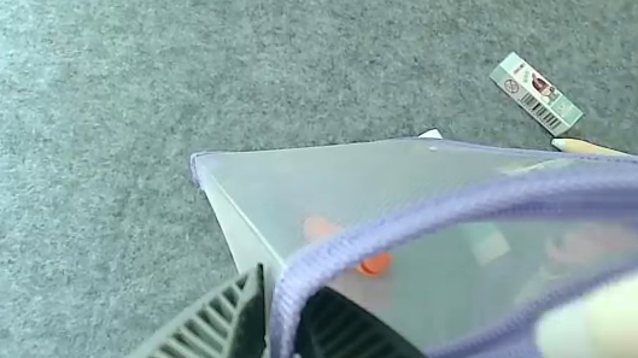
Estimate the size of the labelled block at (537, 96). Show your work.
Actual size ≈ 6.1 cm
Edge pixels: (501, 62), (571, 127)
Apparent size = sqrt((571 - 501)^2 + (127 - 62)^2) = 96 px
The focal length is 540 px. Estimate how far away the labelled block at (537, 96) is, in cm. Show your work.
Depth = focal length * actual size / apparent size = 540 * 6.1 / 96 = 34.3 cm
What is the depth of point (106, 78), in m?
0.31
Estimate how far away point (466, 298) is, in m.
0.27
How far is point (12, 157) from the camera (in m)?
0.29
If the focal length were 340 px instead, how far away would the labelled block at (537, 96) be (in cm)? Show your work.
Depth = focal length * actual size / apparent size = 340 * 6.1 / 96 = 21.6 cm
